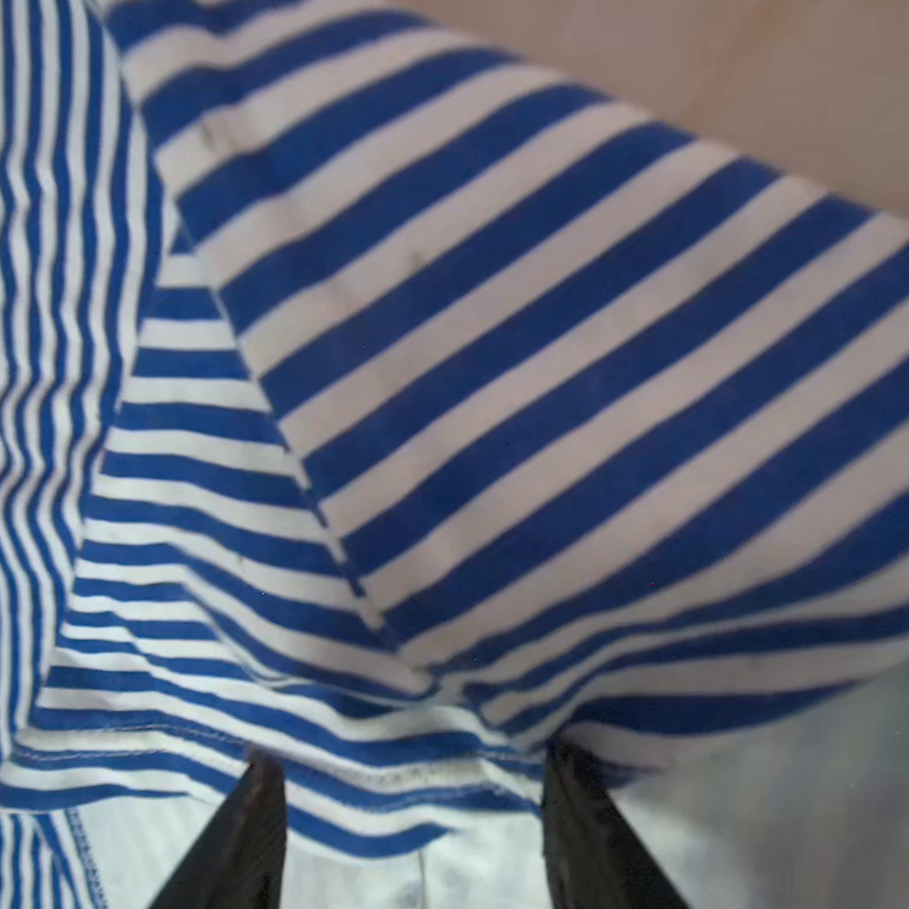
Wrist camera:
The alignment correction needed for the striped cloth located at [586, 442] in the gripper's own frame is 2.6 cm right and 5.0 cm up.
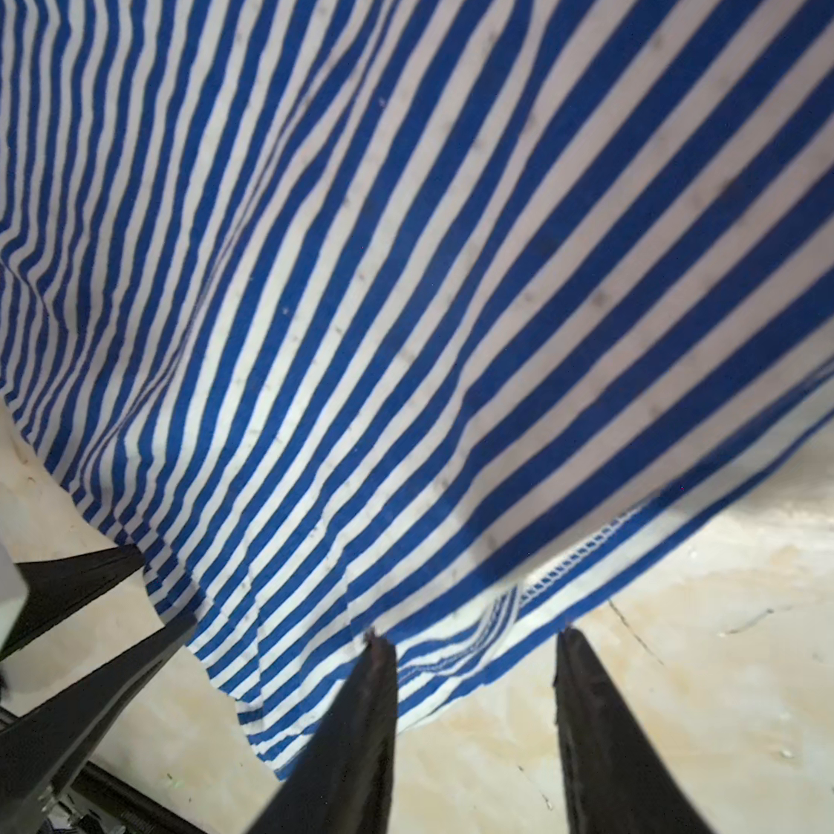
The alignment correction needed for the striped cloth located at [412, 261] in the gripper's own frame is 1.7 cm left and 5.8 cm up.
